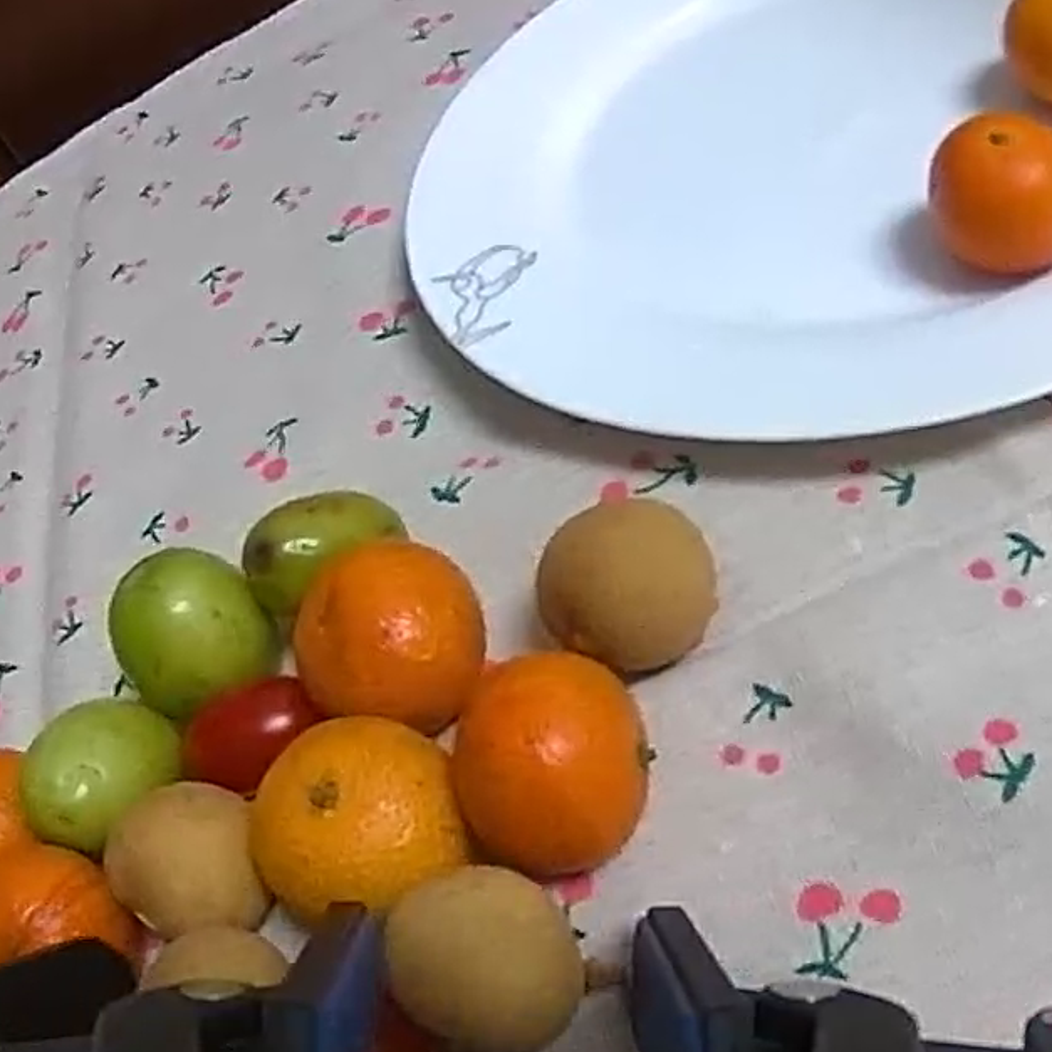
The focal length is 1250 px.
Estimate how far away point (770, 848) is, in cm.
17.3
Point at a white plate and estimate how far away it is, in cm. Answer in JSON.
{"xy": [685, 187], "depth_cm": 25.8}
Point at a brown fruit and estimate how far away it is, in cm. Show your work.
Location: (487, 962)
Opposite edges: (410, 889), (558, 1037)
Size in pixels = sqrt((558 - 410)^2 + (1037 - 889)^2) = 209 px
Actual size: about 2.8 cm
Distance = focal length * actual size / size in pixels = 1250 * 2.8 / 209 = 16.7 cm
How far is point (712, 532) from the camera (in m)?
0.207
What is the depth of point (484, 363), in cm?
23.5
